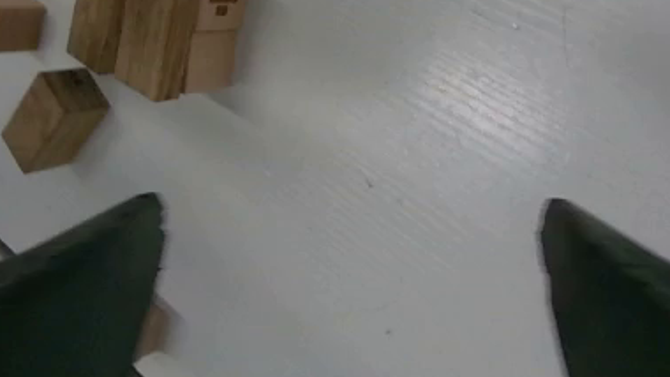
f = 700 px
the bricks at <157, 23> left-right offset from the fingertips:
Left by 8.9 centimeters
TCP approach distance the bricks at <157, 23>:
14.0 centimeters
